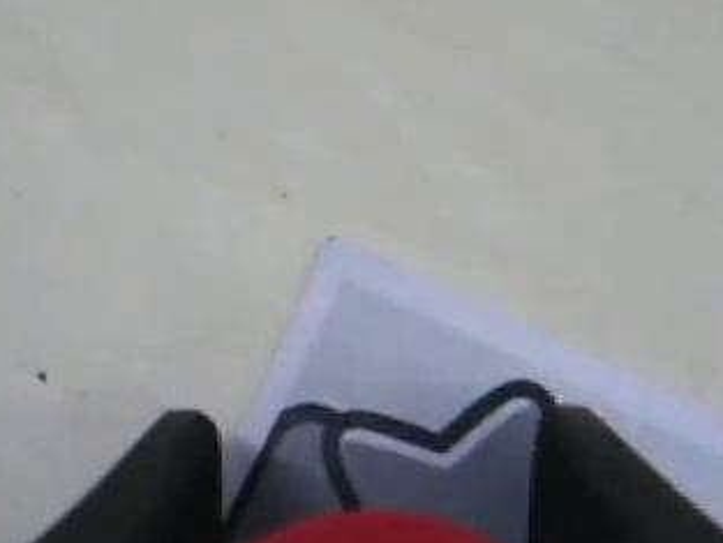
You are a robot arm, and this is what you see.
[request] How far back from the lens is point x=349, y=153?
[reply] ~0.147 m
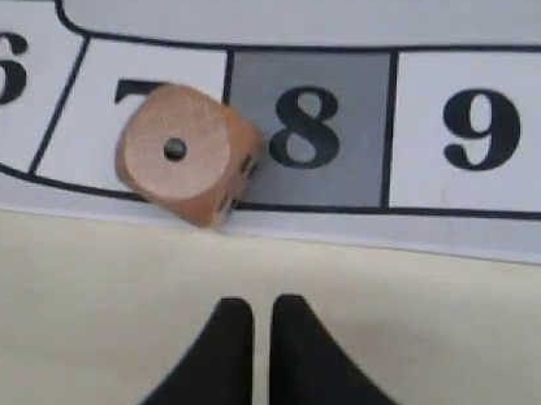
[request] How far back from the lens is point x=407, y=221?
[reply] ~0.169 m
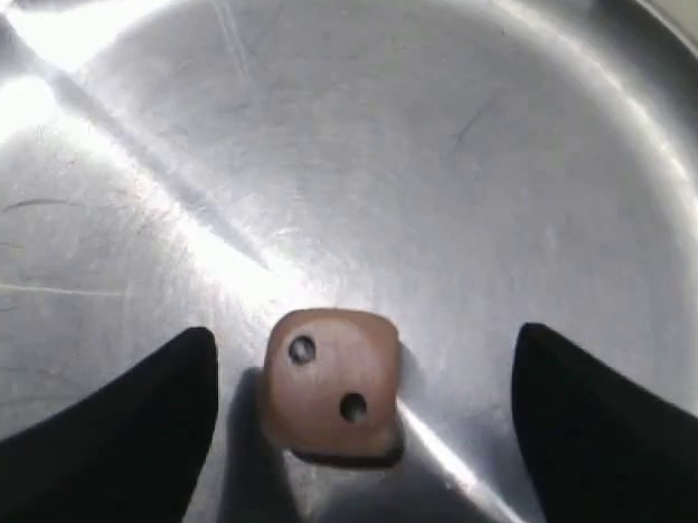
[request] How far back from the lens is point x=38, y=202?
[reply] ~0.157 m
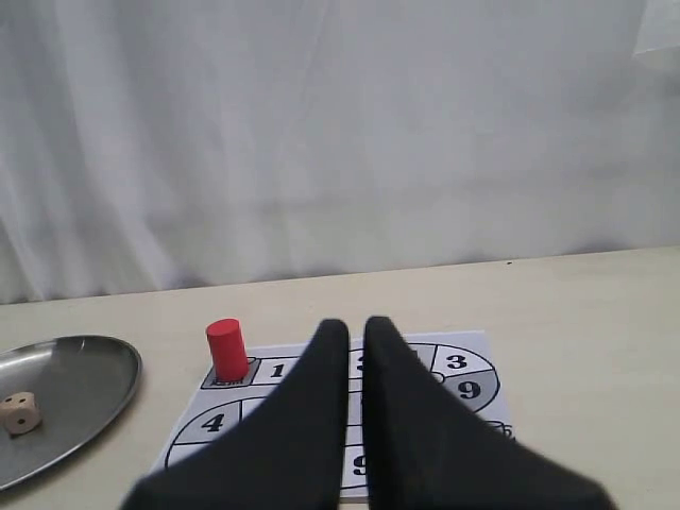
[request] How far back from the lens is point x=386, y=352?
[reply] ~0.097 m
